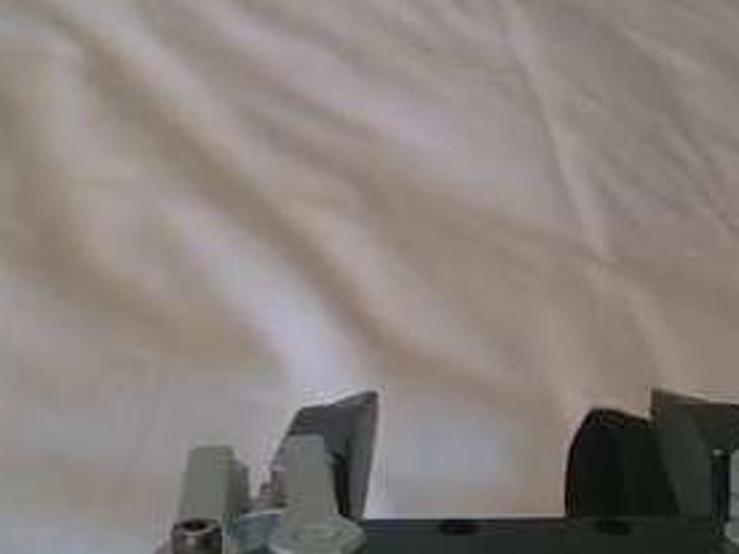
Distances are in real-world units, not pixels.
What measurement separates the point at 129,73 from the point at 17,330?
0.500 ft

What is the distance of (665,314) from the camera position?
13.25 inches

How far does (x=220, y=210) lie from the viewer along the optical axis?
0.315 meters

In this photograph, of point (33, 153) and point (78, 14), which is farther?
point (78, 14)

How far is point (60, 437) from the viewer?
229mm

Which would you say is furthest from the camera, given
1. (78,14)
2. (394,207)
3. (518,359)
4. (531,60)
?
(531,60)

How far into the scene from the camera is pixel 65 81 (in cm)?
35.4

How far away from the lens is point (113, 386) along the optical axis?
24.5 cm

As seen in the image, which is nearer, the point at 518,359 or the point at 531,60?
the point at 518,359

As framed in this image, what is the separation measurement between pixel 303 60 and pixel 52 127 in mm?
128

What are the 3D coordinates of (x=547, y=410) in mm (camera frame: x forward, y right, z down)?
(280, 47, 35)

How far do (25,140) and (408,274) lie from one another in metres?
0.118

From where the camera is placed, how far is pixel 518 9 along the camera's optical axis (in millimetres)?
534

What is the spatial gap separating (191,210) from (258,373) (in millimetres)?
69

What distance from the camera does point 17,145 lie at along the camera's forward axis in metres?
0.312

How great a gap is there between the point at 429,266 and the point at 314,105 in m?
0.102

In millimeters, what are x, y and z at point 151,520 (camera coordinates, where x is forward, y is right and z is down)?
(220, -43, 48)

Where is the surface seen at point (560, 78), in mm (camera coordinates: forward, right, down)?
(470, 87, -90)

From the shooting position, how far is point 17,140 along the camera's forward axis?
12.34 inches

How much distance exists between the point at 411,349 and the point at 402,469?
1.74 inches

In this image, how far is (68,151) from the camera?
31.8cm

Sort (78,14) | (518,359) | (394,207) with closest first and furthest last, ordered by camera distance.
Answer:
(518,359)
(394,207)
(78,14)
